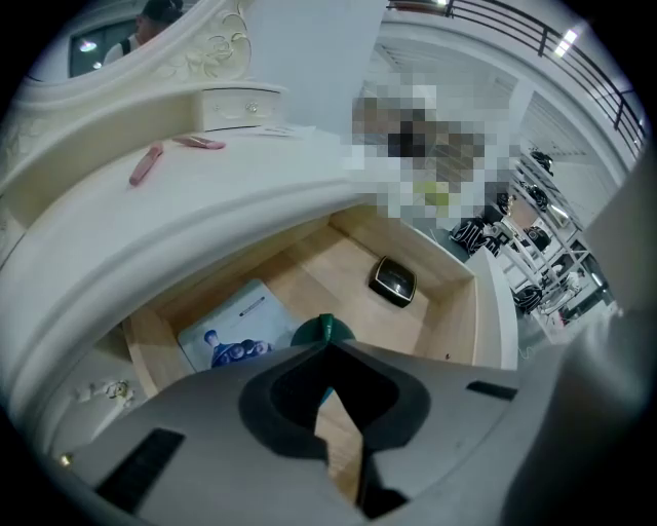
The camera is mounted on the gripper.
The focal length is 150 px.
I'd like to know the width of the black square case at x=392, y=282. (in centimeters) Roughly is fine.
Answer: Maybe 7 centimeters.
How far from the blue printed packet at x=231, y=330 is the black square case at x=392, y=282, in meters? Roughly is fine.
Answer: The distance is about 0.21 meters.
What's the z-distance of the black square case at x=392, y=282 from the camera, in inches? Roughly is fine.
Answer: Maybe 8 inches.
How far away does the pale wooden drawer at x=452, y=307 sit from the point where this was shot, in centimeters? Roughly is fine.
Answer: Looks like 19 centimeters.
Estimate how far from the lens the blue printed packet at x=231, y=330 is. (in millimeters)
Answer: I'd say 141 millimeters.
